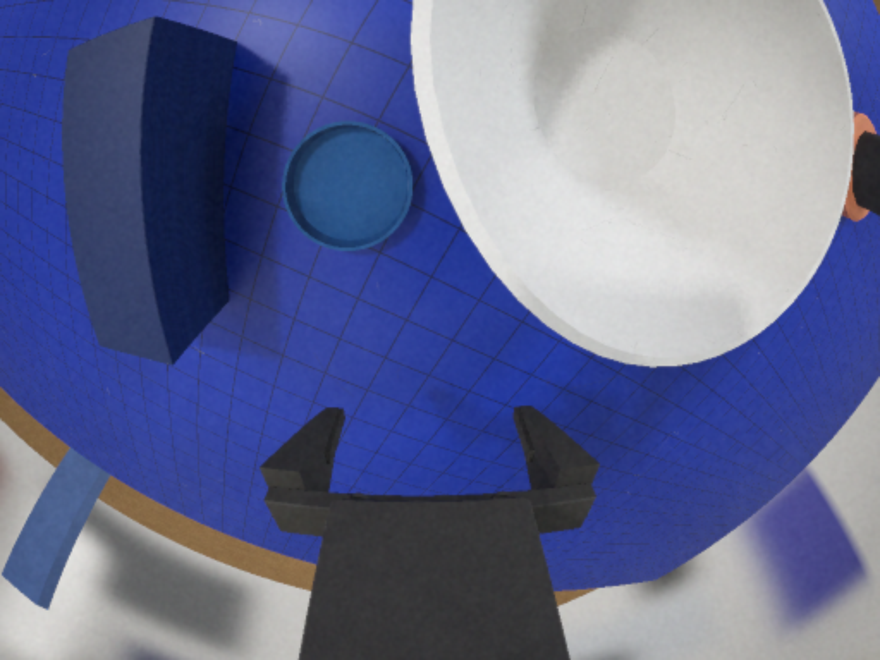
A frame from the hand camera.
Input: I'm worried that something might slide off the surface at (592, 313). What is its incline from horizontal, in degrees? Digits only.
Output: 69
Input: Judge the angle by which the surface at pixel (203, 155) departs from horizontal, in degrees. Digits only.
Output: 90
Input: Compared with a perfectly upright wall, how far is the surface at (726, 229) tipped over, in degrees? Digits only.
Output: 31
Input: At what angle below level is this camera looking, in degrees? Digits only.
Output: 58
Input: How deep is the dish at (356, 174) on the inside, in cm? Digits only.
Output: 0.7
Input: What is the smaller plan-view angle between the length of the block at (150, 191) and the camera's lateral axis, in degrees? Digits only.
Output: 79
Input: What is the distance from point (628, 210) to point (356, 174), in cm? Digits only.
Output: 11.9
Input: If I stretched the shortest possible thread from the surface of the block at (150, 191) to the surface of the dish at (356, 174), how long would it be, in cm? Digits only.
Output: 3.6
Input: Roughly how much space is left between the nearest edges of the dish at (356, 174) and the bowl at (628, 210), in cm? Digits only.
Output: 4.1
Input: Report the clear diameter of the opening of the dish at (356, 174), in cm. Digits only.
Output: 5.4
